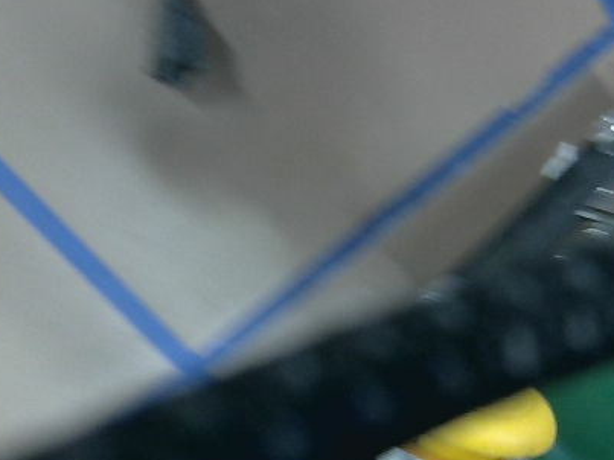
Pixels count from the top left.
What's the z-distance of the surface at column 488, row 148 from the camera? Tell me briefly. About 30.6 centimeters from the camera.
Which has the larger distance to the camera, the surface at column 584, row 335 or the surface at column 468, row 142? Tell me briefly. The surface at column 468, row 142 sits farther back.
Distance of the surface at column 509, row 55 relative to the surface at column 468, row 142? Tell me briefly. It's about 4.0 centimeters.
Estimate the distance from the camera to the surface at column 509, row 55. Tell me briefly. Its depth is about 30.0 centimeters.
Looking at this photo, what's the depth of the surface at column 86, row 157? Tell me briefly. Roughly 29.0 centimeters from the viewpoint.
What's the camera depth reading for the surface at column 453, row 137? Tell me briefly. The depth is 30.4 centimeters.
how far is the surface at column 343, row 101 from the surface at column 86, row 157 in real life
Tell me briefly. Around 10.7 centimeters, point to point.
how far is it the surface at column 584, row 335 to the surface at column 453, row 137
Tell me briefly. approx 16.5 centimeters
